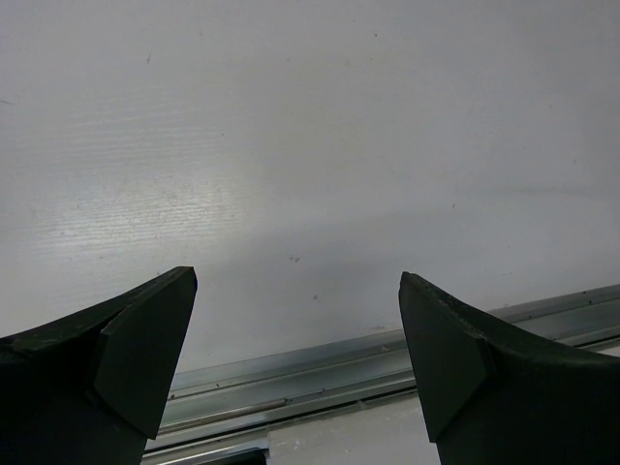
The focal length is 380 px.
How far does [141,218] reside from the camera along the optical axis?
32.0cm

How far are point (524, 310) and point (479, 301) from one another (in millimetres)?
54

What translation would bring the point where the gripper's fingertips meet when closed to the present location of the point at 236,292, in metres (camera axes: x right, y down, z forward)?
(-0.058, 0.032, 0.185)

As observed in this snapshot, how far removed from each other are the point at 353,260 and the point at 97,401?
28.4cm

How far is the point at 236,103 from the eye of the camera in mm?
332

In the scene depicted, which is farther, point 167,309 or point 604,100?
point 604,100

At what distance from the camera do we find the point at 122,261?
12.50 inches

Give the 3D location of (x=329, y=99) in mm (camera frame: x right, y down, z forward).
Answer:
(18, -125, 347)

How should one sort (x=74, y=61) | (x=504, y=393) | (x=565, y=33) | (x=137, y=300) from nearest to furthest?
(x=504, y=393)
(x=137, y=300)
(x=74, y=61)
(x=565, y=33)

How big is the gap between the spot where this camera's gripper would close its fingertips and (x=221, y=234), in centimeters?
19.6

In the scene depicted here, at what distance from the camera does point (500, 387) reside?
71mm

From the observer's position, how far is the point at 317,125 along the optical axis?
0.345 meters

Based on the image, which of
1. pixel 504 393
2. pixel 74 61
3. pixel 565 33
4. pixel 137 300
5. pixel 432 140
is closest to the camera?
pixel 504 393

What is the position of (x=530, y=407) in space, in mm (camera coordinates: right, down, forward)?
(36, 28, 62)

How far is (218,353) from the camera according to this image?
332 millimetres

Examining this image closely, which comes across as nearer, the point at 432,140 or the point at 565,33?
the point at 432,140

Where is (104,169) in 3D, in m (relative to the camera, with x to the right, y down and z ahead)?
(-0.171, -0.056, 0.314)

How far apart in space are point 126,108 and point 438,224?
0.978 feet

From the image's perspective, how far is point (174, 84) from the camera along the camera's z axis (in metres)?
0.323

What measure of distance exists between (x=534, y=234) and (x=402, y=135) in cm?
17.2

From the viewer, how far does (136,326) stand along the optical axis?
10.1 centimetres

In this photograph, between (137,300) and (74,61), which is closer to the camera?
(137,300)

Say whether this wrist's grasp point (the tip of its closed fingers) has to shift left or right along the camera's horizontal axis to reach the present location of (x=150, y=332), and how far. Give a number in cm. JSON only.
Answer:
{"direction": "left", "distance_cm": 4.0}

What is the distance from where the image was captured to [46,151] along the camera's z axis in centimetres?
30.6

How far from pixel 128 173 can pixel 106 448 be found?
27.2cm

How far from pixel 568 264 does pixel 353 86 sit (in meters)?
0.288

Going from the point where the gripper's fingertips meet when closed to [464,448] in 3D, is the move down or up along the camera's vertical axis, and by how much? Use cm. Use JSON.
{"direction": "down", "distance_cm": 3.3}
